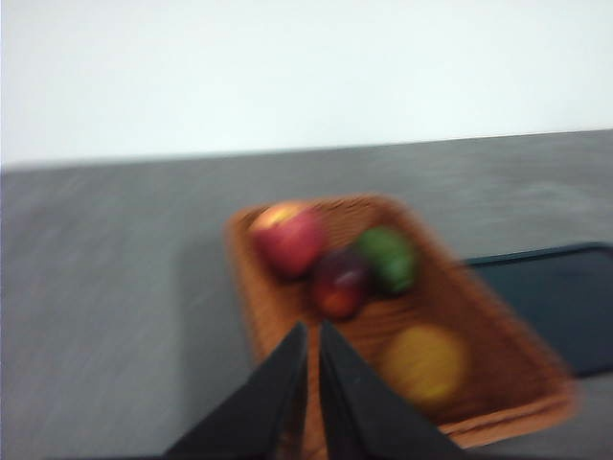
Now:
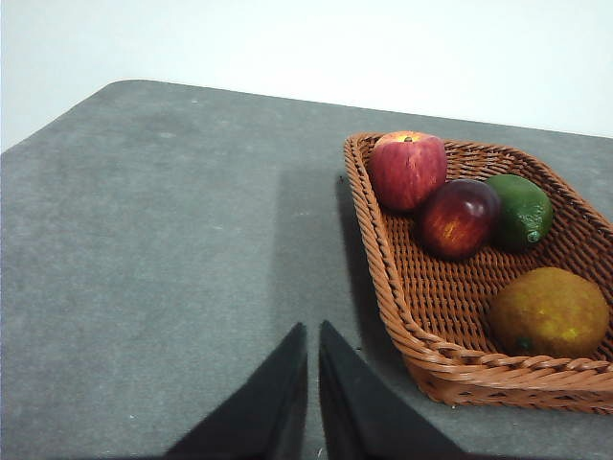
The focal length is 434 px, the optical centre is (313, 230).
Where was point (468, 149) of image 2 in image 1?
[338, 206]
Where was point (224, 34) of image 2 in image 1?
[86, 108]
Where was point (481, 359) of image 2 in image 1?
hidden
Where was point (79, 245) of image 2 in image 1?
out of view
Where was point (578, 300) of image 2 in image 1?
[437, 355]
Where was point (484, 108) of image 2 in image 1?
[354, 134]
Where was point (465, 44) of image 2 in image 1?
[325, 82]
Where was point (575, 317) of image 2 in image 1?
[436, 373]
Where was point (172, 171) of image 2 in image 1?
[60, 281]
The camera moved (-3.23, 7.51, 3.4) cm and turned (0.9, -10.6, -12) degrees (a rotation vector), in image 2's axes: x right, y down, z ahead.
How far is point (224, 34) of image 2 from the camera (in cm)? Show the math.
Match in image 1: (86, 108)
Lens distortion: small
With the camera's turn undone = (86, 108) rotated by (-0.9, 10.6, 12) degrees = (207, 90)
Disparity in y = 90 - 34 = 56 px
Pixels from centre = 90 - 230 = -140 px
Depth = (focal length × move down - pixels from centre × move ahead) / disparity = (434 × 7.51 - (-140) × 3.4) / 56 = (3259.34 - (-476)) / 56 = 3735.34 / 56 = 66.7 cm
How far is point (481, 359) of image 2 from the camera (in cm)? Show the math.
Match in image 1: hidden, so can't triangulate
Estimated depth ≈ 19.8 cm
